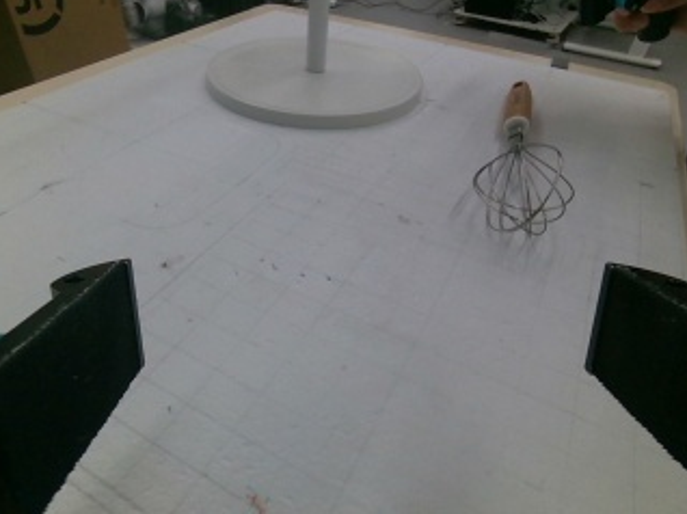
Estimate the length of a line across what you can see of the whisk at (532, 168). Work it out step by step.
Real size ≈ 6.1 cm
Opposite edges: (501, 153), (573, 188)
Size in pixels = √((573 − 501)² + (188 − 153)²) = 80 px
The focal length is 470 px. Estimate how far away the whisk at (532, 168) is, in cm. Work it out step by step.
Depth = focal length × real size / size in pixels = 470 × 6.1 / 80 = 35.8 cm
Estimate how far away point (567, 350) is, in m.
0.229
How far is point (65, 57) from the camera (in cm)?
159.6
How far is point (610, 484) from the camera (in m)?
0.179
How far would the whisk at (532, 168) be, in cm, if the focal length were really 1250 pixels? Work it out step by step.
Depth = focal length × real size / size in pixels = 1250 × 6.1 / 80 = 95.3 cm
